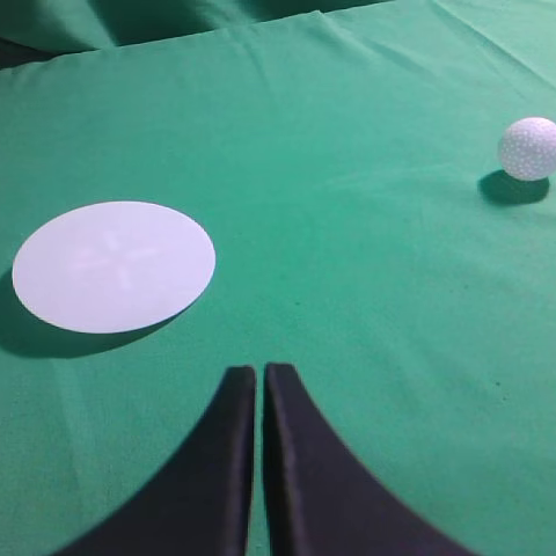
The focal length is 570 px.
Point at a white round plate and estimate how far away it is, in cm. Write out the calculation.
Position in the image: (121, 265)
Endpoints: (13, 267), (213, 267)
Size in the image = 213 - 13 = 200 px
Physical size ~ 11.9 cm
Depth = focal length * physical size / size in the image = 570 * 11.9 / 200 = 33.9 cm
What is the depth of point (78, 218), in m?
0.373
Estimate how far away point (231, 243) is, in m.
0.358
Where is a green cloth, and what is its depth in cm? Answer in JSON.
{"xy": [443, 312], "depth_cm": 29.6}
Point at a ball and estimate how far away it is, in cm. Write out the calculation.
Position in the image: (533, 145)
Endpoints: (532, 117), (532, 180)
Size in the image = 180 - 117 = 63 px
Physical size ~ 3.8 cm
Depth = focal length * physical size / size in the image = 570 * 3.8 / 63 = 34.4 cm
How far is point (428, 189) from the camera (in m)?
0.380
